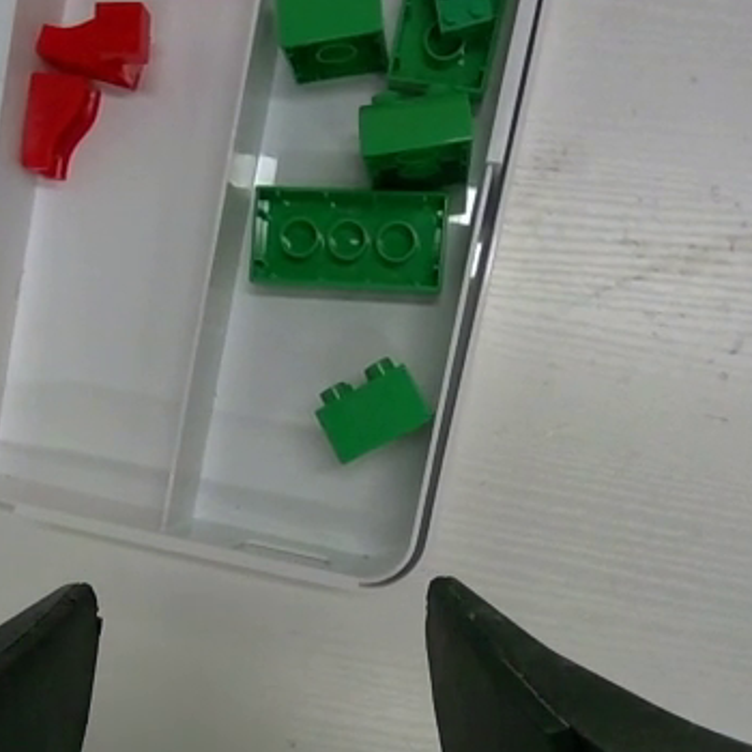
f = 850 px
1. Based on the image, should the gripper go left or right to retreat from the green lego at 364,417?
left
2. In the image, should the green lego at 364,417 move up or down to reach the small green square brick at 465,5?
up
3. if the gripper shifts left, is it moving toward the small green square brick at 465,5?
no
